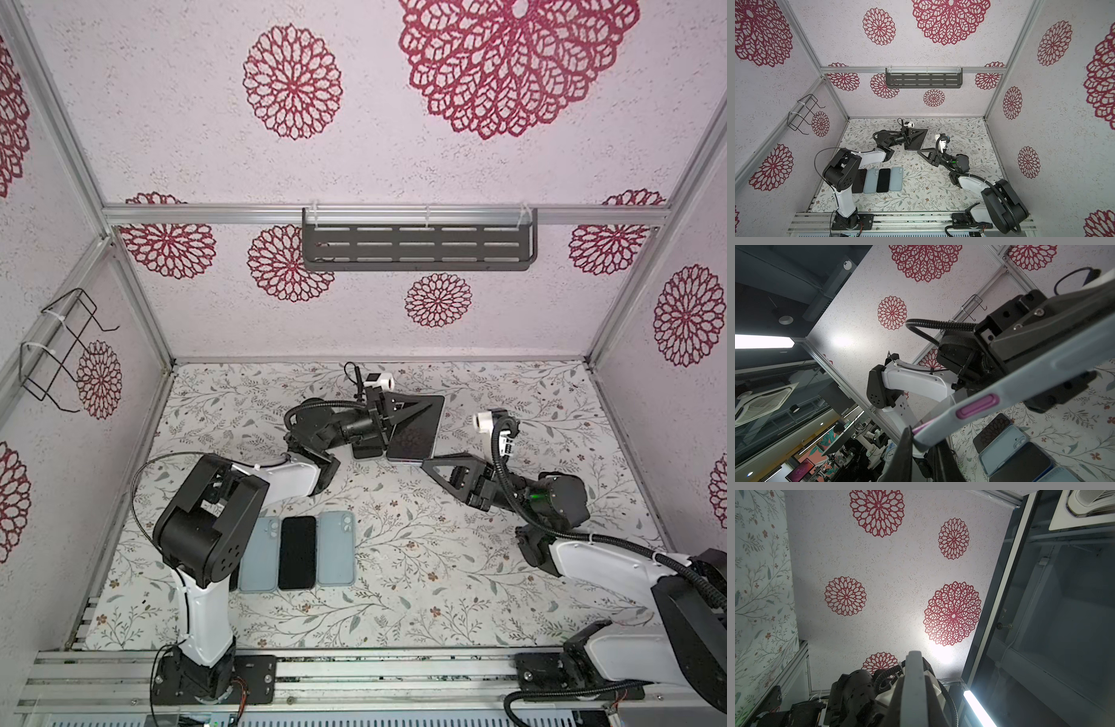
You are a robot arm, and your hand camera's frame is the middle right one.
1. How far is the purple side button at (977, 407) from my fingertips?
0.048 m
